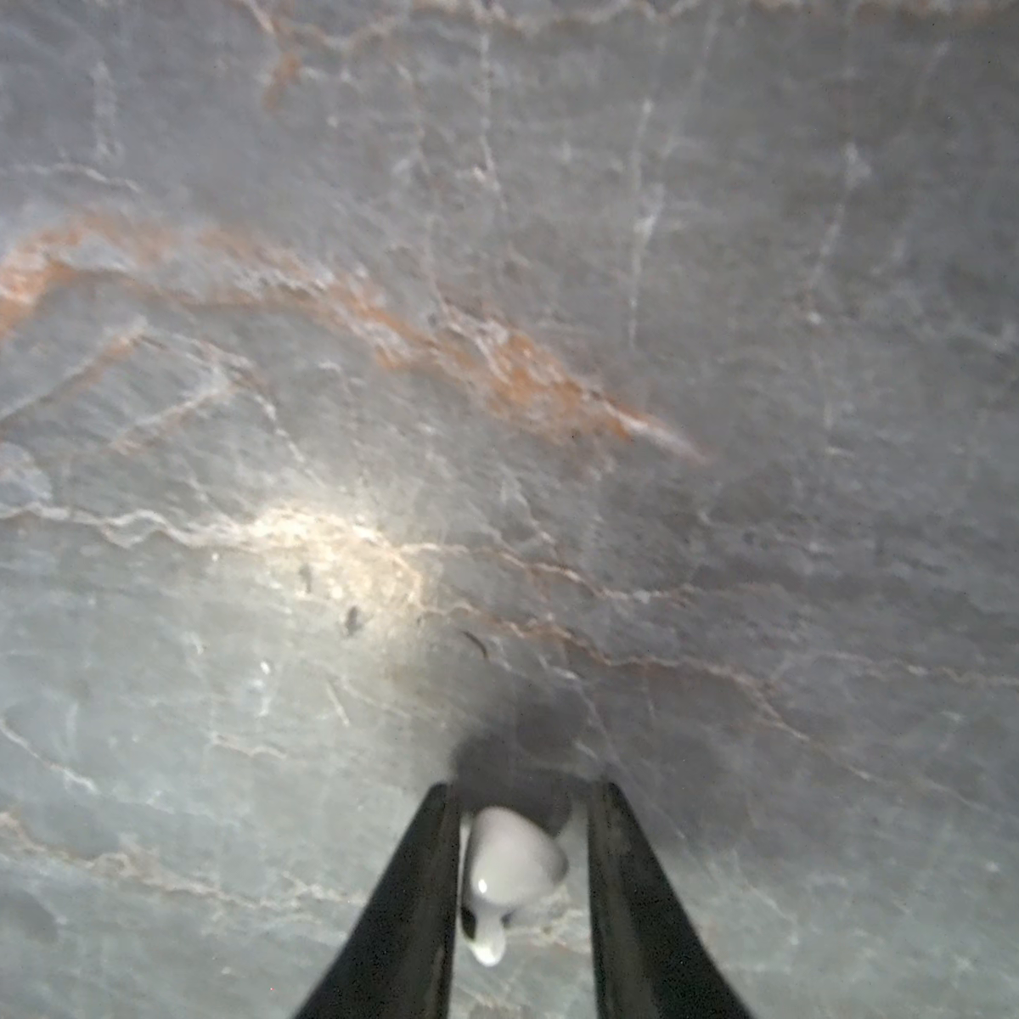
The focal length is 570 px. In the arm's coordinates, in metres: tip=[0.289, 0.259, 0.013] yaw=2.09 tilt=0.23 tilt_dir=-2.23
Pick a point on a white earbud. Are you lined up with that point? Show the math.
White earbud: at (515, 864)
Going straight down, the gripper lands at: (519, 821)
Offset right in the image ≈ 0.000 m
Offset up in the image ≈ -0.001 m
Image right, in the arm's axes = (cos(yaw), sin(yaw)) = (cos(2.09), sin(2.09)) = (-0.496, 0.868)
Image up, in the arm's axes = (-sin(yaw), cos(yaw)) = (-0.868, -0.496)
Move = offset right × image right + offset up × image up = 0.000 × (-0.496, 0.868) + (-0.001) × (-0.868, -0.496) = (0.001, 0.000) m
Goal = tip + move = (0.289, 0.259) + (0.001, 0.000) = (0.290, 0.259) m
Length of the move = √(0.001² + 0.000²) = 0.001 m
Lined up (within 0.02 m)? 0.001 < 0.02, so yes
